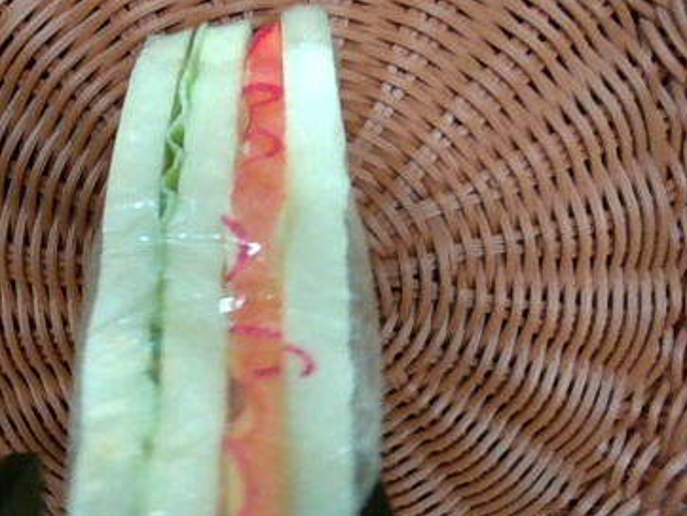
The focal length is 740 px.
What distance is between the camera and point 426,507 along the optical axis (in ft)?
0.752

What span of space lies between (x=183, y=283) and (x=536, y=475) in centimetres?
14.1

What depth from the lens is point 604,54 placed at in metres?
0.200

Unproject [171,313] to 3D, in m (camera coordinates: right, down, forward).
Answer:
(-0.032, 0.010, 0.133)

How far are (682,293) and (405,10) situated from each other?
11.0 cm

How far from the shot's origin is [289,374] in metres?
0.129

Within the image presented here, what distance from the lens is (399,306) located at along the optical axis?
21.2 centimetres

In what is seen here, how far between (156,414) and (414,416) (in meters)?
0.111

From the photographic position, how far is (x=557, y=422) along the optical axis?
0.226 m

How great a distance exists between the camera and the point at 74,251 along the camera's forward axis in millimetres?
202

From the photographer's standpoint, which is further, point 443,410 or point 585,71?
point 443,410

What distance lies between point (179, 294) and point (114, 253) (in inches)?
0.72

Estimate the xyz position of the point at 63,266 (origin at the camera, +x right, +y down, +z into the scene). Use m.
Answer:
(-0.081, 0.003, 0.204)

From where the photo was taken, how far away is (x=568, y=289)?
213 millimetres

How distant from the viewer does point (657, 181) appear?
0.682 ft

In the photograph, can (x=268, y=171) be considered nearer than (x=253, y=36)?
Yes

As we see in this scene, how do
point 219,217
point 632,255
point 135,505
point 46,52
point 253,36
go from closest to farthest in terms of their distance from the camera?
point 135,505 → point 219,217 → point 253,36 → point 46,52 → point 632,255

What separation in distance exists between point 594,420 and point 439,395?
0.046 meters

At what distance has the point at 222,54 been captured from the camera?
0.546ft

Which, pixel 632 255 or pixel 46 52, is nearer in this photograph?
pixel 46 52

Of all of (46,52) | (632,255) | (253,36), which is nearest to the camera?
(253,36)

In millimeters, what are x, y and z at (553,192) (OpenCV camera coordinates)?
(56, -18, 206)

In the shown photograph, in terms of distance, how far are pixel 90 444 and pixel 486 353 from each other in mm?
124
